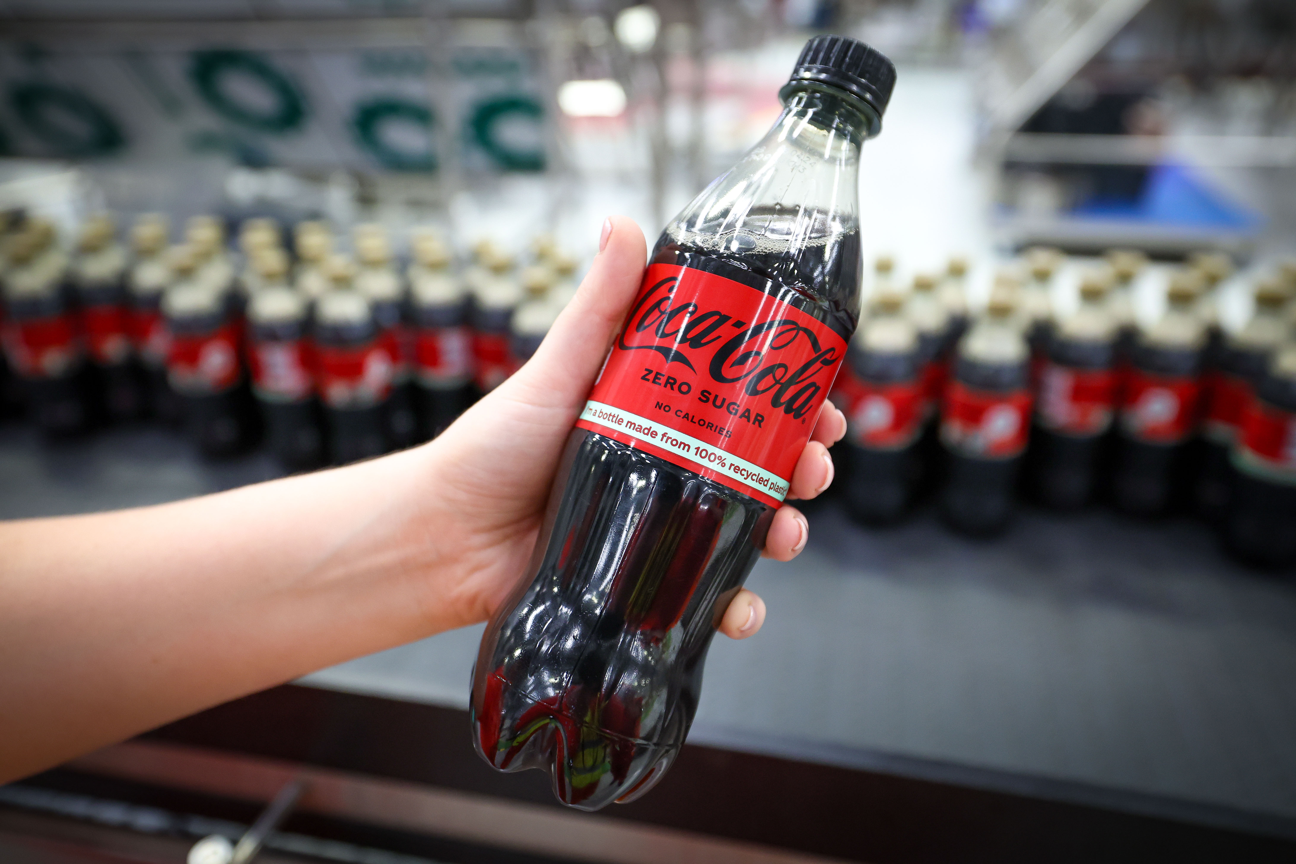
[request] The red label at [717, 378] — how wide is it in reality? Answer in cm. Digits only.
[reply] 5.9
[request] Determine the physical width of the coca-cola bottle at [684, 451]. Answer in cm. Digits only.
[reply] 6.3
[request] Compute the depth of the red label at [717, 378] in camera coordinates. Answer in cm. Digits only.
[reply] 26.2
